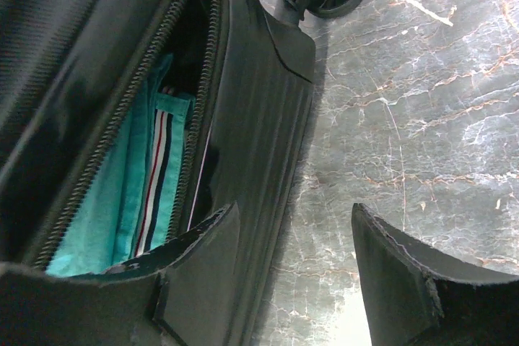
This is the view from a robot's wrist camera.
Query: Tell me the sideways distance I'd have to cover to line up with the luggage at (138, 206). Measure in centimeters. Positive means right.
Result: -11.9
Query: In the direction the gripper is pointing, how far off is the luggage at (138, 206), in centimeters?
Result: 4.7
